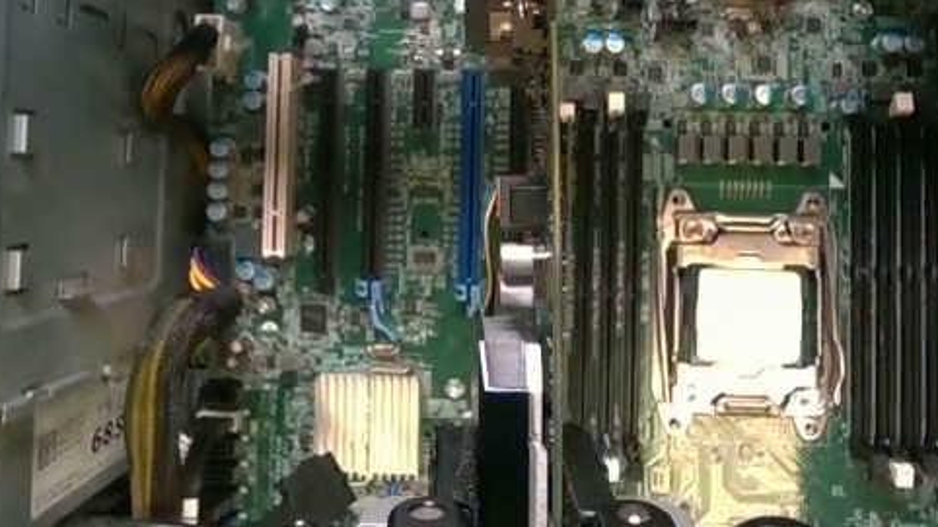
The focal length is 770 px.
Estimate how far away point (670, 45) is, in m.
0.328
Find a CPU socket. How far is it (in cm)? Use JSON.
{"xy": [750, 347], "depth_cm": 31.4}
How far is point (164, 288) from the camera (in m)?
0.311
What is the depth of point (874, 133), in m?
0.319
